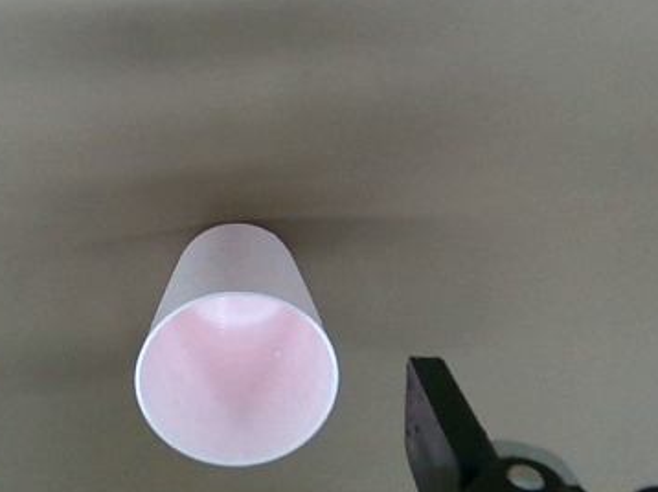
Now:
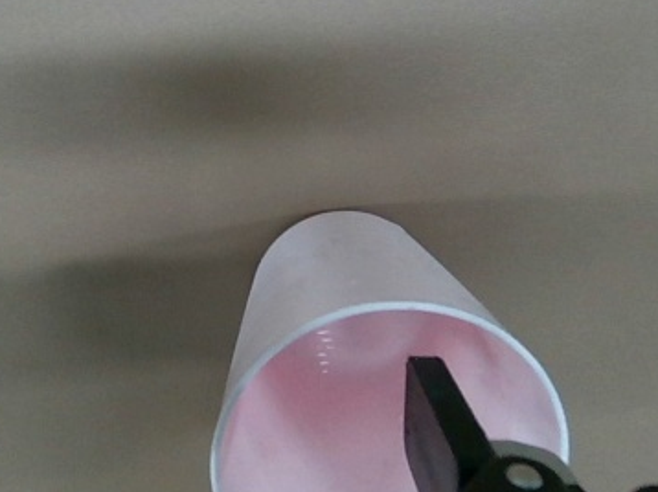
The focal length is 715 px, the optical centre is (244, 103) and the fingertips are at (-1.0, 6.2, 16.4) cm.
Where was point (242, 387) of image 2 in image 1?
[161, 329]
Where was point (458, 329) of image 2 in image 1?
[300, 320]
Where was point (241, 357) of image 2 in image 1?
[159, 309]
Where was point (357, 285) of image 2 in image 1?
[244, 276]
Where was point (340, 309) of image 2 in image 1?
[230, 291]
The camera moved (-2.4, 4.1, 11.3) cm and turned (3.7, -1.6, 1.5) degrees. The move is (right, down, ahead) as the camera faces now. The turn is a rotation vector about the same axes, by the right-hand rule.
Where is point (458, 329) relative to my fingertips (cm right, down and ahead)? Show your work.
Same point in image 1: (300, 320)
Lens distortion: small
With the camera's turn undone = (300, 320) rotated by (-3.7, 1.6, -1.5) degrees = (328, 370)
Parallax in x = 328 - 458 = -130 px
Pixels from centre = 328 - 244 = 84 px
Depth = (focal length × move right - pixels from centre × move ahead) / parallax = (715 × (-2.4) - 84 × 11.3) / (-130) = (-1716 - 949.2) / (-130) = -2665.2 / (-130) = 20.5 cm
Right of the camera = (x - centre x) × depth / focal length = (458 - 244) × 20.5 / 715 = 6.1 cm
Down from the camera = (y - centre y) × depth / focal length = (329 - 103) × 20.5 / 715 = 6.5 cm
From the fingertips = (right, down, depth) - fingertips = (6.1, 6.5, 20.5) - (-1.0, 6.2, 16.4) = (7.1, 0.3, 4.1) cm
Is that point where the fingertips would close? no
